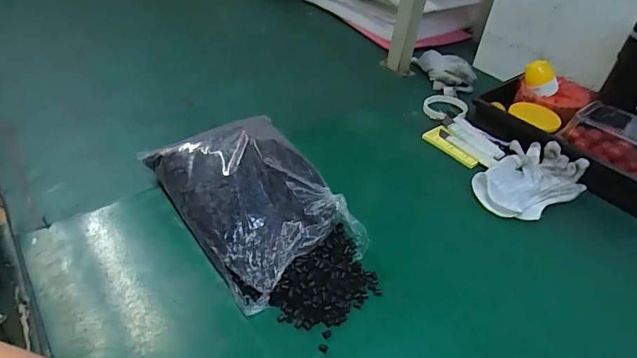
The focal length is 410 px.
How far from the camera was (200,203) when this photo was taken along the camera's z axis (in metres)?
0.529

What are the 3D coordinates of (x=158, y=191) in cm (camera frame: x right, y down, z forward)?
(-23.1, 1.8, 59.4)

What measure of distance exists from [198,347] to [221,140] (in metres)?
0.278

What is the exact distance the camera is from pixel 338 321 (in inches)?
17.85

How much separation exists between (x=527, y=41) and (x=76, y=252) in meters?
0.999

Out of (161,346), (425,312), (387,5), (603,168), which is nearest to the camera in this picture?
(161,346)

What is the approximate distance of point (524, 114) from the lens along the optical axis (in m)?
0.774

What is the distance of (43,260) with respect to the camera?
48.6 cm

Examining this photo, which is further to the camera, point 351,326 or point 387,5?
point 387,5

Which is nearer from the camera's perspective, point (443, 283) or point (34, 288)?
point (34, 288)

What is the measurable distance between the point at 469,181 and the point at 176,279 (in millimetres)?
455

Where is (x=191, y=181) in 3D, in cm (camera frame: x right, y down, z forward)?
(-17.1, 0.3, 55.4)

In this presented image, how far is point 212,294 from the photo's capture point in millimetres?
474

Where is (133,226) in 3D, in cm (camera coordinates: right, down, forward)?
(-24.4, 6.2, 54.5)

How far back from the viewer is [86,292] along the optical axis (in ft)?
1.520

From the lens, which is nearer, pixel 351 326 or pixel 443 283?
pixel 351 326

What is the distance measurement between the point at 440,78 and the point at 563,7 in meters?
0.288

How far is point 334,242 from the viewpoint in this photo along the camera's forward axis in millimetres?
526

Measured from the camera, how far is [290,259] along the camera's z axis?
482mm

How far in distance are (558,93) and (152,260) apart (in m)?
0.791

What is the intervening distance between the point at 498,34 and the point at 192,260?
90.2cm

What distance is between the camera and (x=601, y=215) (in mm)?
638

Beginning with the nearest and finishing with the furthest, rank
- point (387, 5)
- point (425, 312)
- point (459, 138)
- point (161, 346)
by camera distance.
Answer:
point (161, 346), point (425, 312), point (459, 138), point (387, 5)
